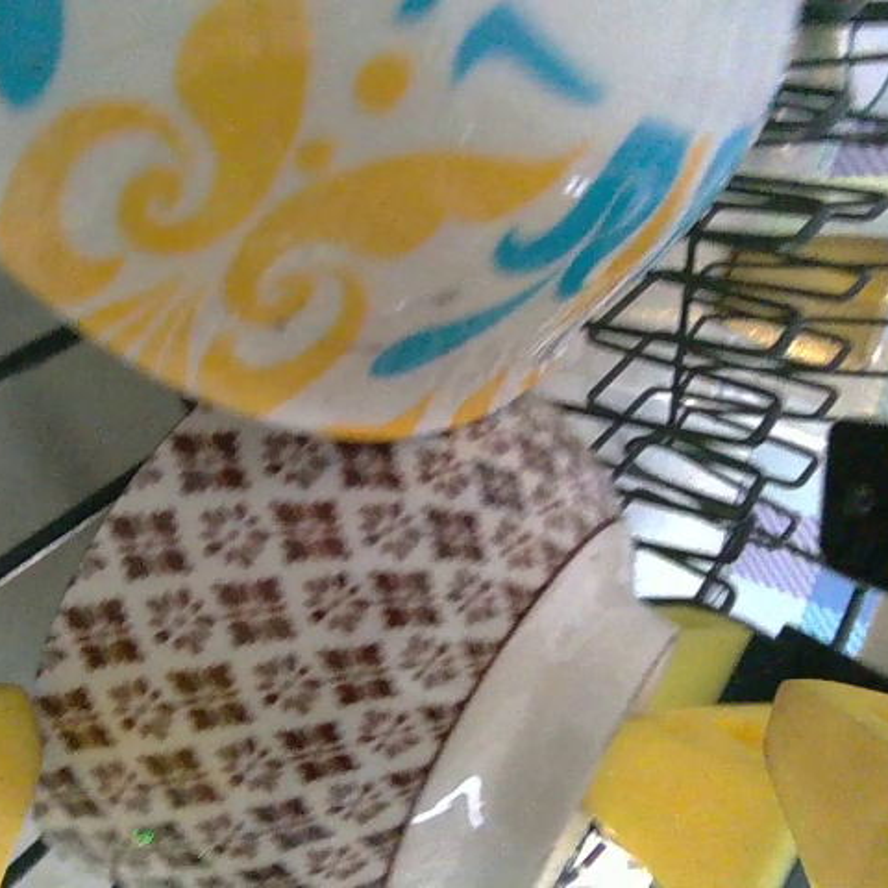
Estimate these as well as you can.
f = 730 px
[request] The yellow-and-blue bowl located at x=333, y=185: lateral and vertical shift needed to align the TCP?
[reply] 0.006 meters left, 0.066 meters up
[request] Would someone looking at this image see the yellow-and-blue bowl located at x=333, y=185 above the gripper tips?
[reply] yes
